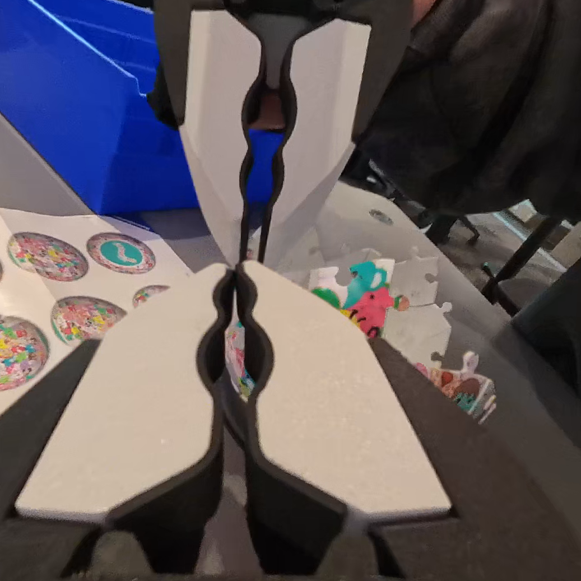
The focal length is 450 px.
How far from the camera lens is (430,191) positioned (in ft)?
1.21

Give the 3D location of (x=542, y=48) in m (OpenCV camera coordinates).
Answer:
(0.157, -0.155, 0.315)

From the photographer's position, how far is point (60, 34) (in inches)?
10.89

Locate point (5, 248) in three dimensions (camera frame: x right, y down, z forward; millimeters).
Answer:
(-163, -23, 238)

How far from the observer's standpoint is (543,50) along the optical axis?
0.32 meters

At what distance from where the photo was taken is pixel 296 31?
17.9 cm

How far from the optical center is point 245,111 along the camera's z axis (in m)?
0.16

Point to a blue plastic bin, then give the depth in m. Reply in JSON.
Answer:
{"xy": [75, 106], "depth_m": 0.290}

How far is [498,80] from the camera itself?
292 millimetres

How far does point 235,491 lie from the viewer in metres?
0.20

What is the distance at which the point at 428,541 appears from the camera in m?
0.06

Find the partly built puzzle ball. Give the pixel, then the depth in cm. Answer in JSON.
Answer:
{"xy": [361, 301], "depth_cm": 15.2}
